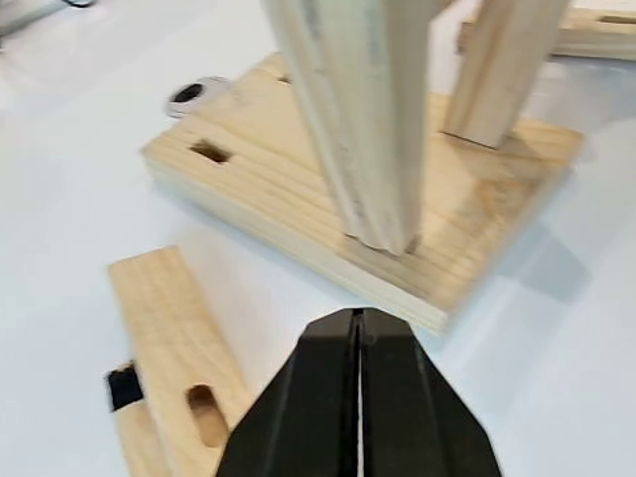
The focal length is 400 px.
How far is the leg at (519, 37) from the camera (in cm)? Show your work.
Physical size ≈ 3.5 cm
Endpoints: (479, 19), (548, 51)
Size in pixels = √((548 − 479)² + (51 − 19)²) = 76 px
Distance = focal length × physical size / size in pixels = 400 × 3.5 / 76 = 18.4 cm
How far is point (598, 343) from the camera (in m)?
0.18
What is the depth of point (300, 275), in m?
0.22
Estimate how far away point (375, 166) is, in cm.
14.4
